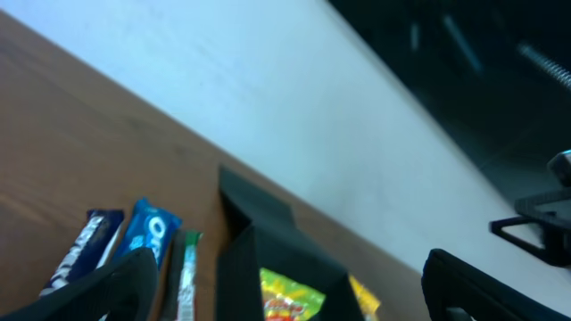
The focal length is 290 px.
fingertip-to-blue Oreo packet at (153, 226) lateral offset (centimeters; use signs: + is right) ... -14.6
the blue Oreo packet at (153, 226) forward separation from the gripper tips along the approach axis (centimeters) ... 18.0
